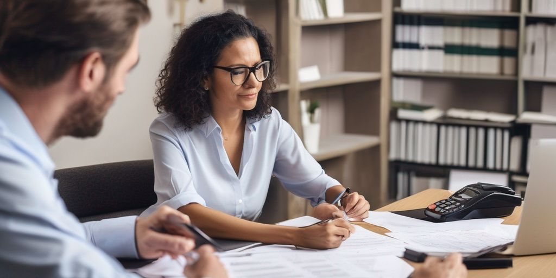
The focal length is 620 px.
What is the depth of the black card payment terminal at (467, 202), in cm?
181.0
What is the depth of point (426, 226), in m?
1.74
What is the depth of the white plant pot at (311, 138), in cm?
362.3
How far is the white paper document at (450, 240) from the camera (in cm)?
157.8
